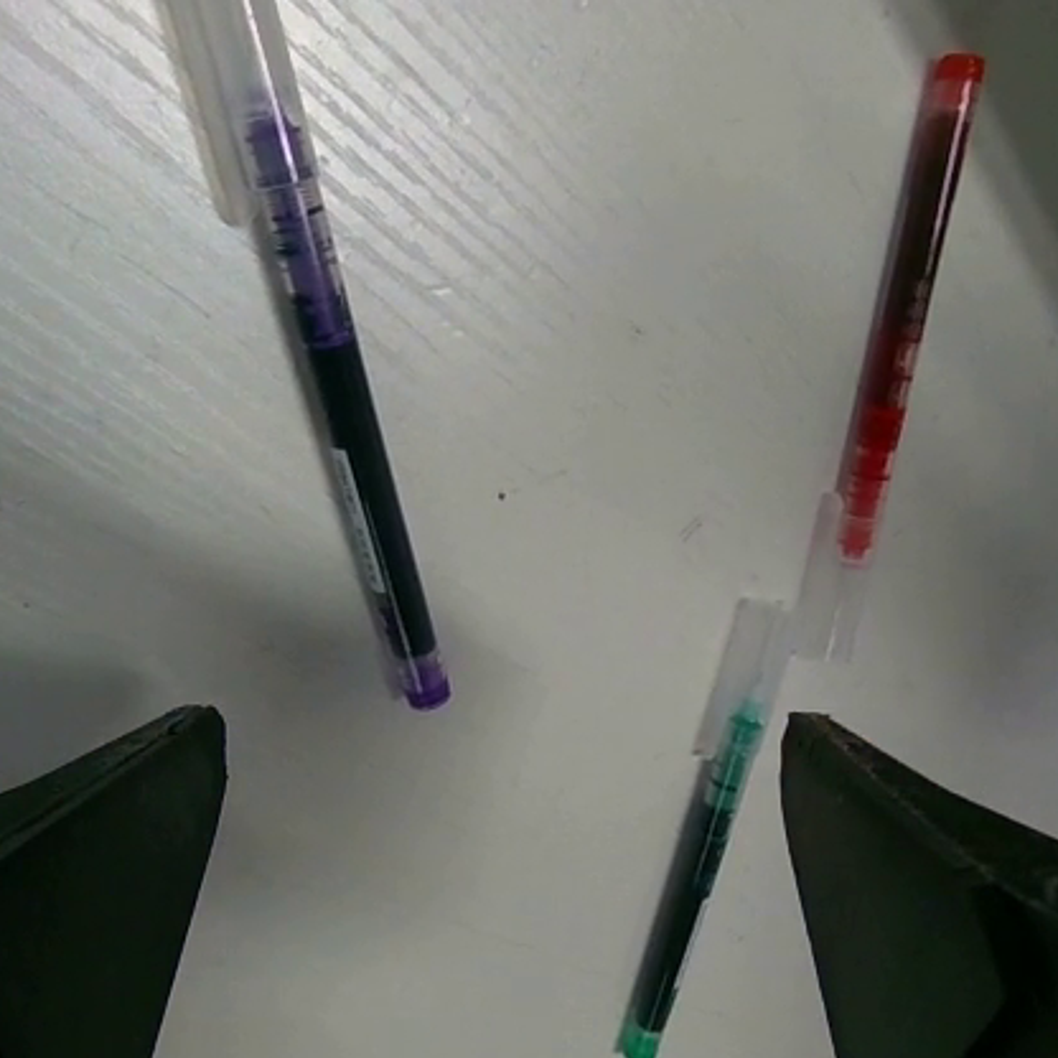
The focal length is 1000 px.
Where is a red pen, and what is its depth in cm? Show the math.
Pixel: (848, 522)
Edge pixels: (826, 622), (960, 55)
Span in pixels = √((960 − 826)² + (622 − 55)²) = 583 px
True span ≈ 13.3 cm
Distance from the camera = focal length × true span / span in pixels = 1000 × 13.3 / 583 = 22.8 cm
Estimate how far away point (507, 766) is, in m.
0.231
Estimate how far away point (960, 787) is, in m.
0.325
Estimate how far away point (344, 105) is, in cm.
16.3
